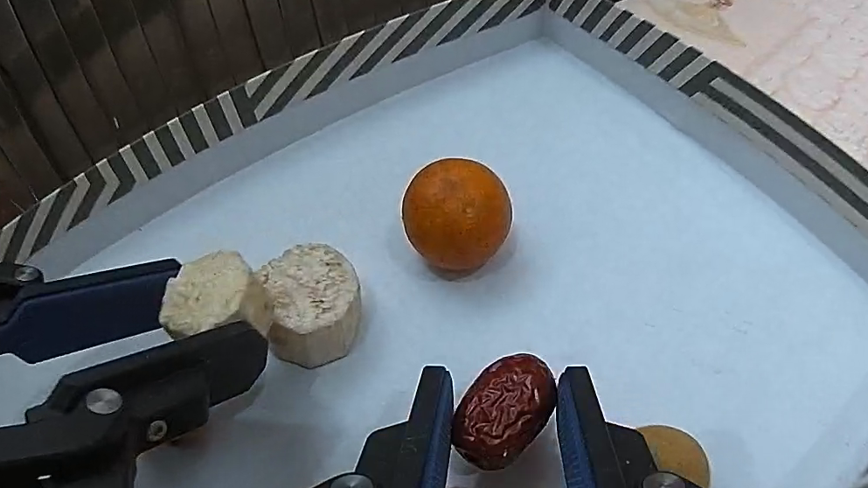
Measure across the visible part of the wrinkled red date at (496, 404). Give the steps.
Real size ≈ 1.9 cm
Edge pixels: (471, 384), (536, 436)
Size in pixels = √((536 - 471)² + (436 - 384)²) = 83 px
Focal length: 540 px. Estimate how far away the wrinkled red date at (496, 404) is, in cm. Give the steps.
Depth = focal length · real size / size in pixels = 540 · 1.9 / 83 = 12.4 cm
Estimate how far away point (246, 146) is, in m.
0.198
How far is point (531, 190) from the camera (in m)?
0.189
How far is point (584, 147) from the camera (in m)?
0.202
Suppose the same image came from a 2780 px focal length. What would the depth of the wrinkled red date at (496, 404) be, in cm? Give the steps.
Depth = focal length · real size / size in pixels = 2780 · 1.9 / 83 = 63.6 cm
